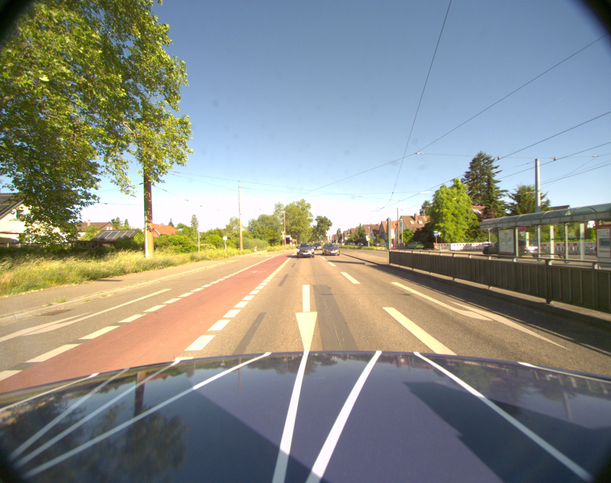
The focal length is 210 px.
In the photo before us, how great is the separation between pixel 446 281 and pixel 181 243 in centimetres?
2537

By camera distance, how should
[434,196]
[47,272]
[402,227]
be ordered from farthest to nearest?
1. [402,227]
2. [434,196]
3. [47,272]

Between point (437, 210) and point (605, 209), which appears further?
point (437, 210)

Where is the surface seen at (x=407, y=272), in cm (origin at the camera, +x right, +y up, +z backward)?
(489, -138, -1038)

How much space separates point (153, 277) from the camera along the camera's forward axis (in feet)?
34.9

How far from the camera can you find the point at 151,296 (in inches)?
289

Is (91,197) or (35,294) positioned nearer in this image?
(35,294)

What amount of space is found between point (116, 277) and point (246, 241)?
83.7 feet

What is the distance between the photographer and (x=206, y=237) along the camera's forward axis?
36.5 metres

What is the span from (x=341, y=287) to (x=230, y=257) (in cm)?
2000

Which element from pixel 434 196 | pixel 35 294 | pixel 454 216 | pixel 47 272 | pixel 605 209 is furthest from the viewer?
pixel 434 196

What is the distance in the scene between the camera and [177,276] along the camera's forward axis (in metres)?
11.3

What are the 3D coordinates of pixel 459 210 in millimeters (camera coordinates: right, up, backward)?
(26723, 5901, -37443)

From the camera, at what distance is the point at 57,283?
7846 millimetres

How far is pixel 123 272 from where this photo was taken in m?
10.1

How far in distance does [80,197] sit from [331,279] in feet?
41.8

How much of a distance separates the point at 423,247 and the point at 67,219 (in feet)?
150

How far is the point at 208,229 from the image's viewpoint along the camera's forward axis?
124ft

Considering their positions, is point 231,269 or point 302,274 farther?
point 231,269

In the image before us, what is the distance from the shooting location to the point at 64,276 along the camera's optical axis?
26.8 ft

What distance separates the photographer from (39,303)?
623 centimetres

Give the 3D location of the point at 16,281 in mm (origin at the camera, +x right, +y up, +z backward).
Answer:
(-9830, -1262, -7271)

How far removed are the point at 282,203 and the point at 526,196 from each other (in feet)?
210
